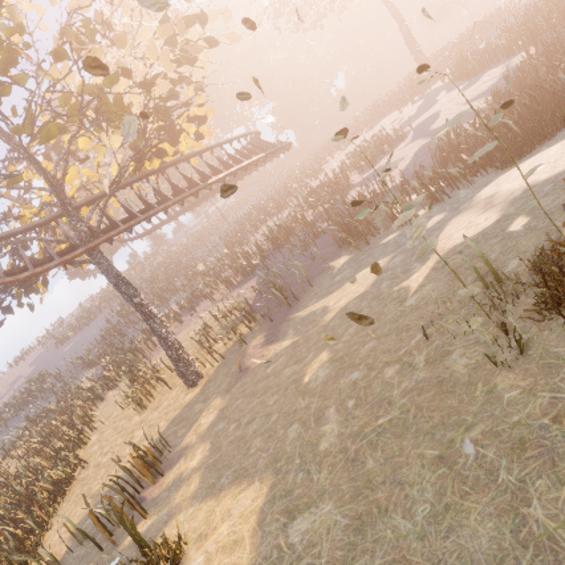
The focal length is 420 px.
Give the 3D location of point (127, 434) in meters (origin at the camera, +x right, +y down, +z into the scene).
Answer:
(-6.22, 6.12, 16.45)

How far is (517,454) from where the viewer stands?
382 cm

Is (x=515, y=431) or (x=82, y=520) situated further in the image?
(x=82, y=520)

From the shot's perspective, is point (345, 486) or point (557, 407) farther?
point (345, 486)

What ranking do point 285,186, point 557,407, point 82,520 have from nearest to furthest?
point 557,407 → point 82,520 → point 285,186

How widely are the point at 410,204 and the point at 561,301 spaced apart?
220 cm

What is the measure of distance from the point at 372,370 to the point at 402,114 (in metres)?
30.0

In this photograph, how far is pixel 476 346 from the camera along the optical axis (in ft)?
18.2

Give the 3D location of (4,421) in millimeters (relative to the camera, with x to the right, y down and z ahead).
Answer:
(-24917, 12464, 36407)

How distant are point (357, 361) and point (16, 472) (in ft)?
77.0

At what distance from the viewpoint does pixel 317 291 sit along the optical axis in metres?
15.8

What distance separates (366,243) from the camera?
16254 mm

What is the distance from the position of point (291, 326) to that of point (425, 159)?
11.2 metres

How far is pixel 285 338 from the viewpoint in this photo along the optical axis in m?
13.6

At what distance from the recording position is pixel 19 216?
708 inches

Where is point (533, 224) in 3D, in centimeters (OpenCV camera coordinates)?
(430, -96, 753)

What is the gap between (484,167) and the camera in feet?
44.2

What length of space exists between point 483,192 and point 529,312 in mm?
7413

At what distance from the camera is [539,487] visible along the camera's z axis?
3444 millimetres

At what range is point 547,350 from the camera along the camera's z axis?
181 inches

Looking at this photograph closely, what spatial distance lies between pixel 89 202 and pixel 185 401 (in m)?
8.75

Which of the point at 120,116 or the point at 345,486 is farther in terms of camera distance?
the point at 120,116

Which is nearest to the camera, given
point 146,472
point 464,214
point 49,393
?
point 146,472
